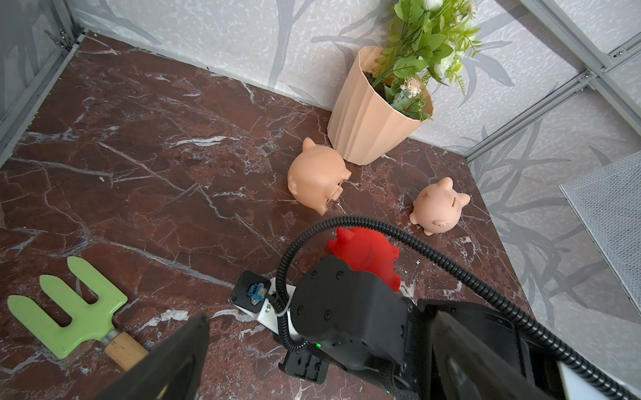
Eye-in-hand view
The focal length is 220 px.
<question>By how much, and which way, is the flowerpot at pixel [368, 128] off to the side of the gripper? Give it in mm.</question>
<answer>Right by 102 millimetres</answer>
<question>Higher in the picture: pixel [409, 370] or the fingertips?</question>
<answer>The fingertips</answer>
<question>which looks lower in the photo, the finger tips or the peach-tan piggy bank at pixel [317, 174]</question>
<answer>The finger tips</answer>
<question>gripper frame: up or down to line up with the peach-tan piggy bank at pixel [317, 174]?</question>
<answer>Down</answer>
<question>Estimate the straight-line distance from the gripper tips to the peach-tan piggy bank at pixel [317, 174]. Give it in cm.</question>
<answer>About 30.5 centimetres</answer>
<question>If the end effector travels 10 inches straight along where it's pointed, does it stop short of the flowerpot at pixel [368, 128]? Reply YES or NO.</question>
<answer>YES</answer>
